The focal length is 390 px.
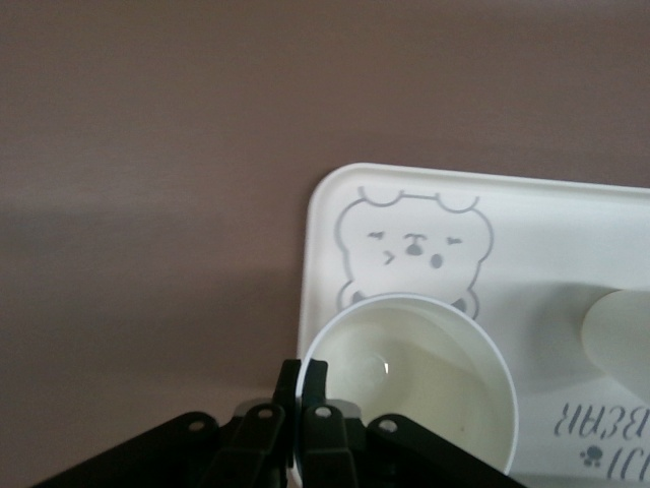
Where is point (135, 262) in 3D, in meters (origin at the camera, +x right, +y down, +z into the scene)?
(-0.125, 0.009, 0.254)

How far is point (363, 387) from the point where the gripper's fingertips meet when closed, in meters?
0.07

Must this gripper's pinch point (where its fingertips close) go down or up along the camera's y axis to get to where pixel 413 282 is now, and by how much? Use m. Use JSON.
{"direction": "up", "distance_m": 0.040}

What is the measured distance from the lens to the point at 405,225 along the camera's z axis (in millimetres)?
256

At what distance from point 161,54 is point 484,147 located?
0.22 meters

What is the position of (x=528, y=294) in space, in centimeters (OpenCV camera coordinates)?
(13.4, 3.1, 26.2)

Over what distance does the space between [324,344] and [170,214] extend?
0.13 metres

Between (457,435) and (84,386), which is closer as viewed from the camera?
(457,435)

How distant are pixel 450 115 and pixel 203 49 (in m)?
0.16

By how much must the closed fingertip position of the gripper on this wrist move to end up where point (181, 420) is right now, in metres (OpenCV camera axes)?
(-0.032, -0.013, -0.052)

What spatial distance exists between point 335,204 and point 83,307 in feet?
0.58

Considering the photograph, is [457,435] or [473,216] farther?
[473,216]

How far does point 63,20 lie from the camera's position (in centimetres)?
24.4

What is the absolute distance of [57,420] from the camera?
258mm

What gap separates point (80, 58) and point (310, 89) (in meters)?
0.15

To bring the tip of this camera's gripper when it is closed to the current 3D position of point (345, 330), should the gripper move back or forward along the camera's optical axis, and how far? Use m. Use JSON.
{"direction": "forward", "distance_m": 0.053}

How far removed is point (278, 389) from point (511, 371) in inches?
7.61

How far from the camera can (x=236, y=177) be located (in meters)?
0.25

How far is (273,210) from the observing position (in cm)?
25.5

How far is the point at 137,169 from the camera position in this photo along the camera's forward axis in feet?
0.82

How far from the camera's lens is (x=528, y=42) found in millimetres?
254

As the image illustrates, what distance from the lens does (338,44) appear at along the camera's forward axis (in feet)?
0.82

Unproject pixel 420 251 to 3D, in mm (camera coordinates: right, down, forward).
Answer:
(61, 2, 257)

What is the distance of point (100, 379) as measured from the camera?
25.8cm
